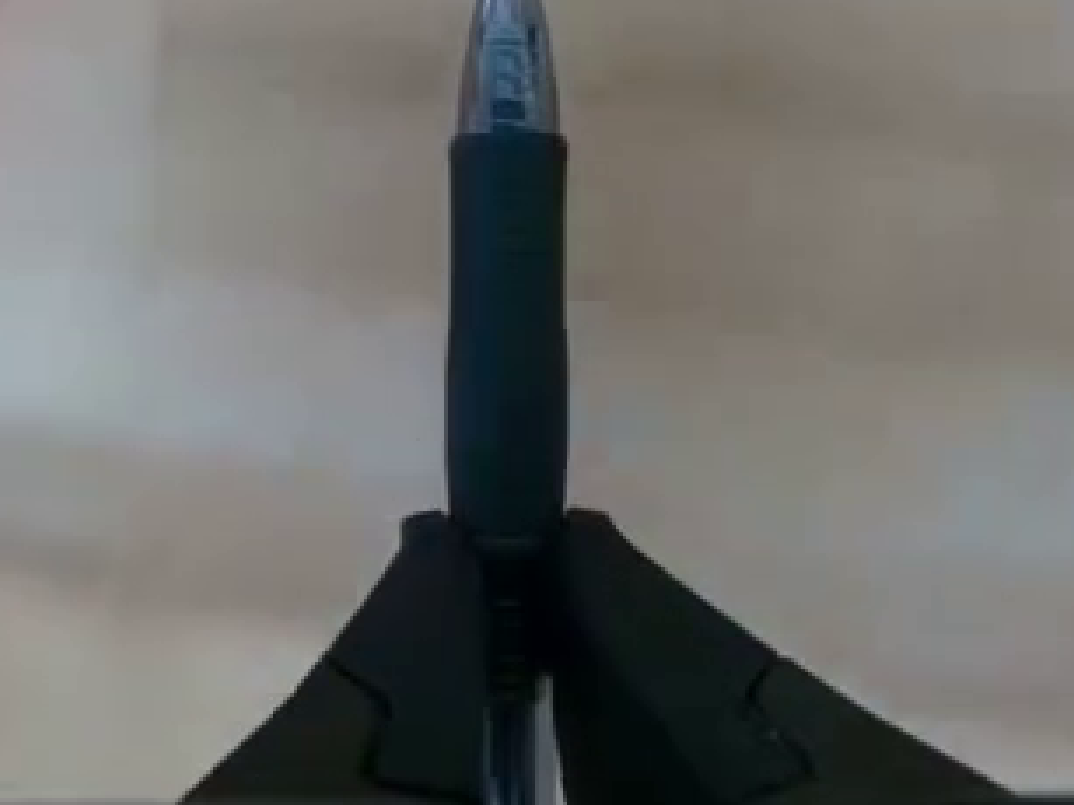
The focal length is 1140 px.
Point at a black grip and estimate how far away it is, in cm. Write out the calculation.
Location: (505, 295)
Edges: (507, 134), (507, 547)
Apparent size = 547 - 134 = 413 px
Actual size ~ 3.5 cm
Distance from the camera = focal length * actual size / apparent size = 1140 * 3.5 / 413 = 9.7 cm
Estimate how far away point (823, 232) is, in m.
0.115
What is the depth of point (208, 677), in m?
0.141
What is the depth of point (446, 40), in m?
0.117
